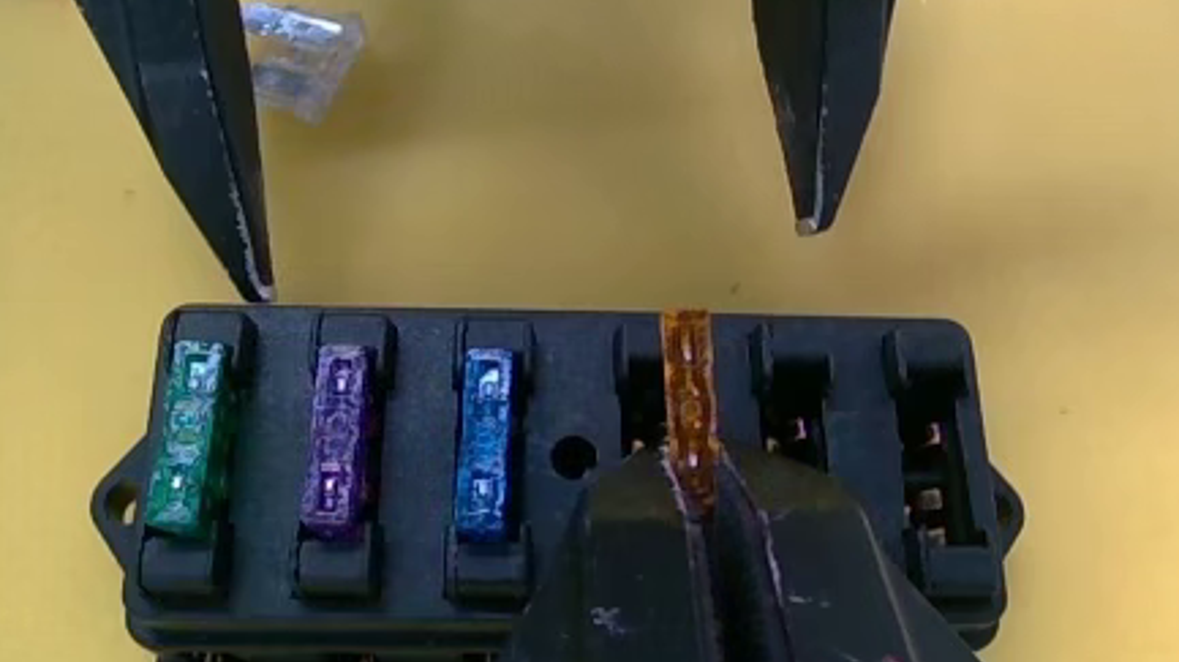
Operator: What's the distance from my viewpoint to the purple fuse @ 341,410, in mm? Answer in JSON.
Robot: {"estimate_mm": 116}
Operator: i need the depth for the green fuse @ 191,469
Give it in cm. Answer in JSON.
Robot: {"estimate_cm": 11.2}
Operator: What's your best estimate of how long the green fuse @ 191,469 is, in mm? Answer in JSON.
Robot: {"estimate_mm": 21}
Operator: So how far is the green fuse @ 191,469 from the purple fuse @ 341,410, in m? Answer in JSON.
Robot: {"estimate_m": 0.017}
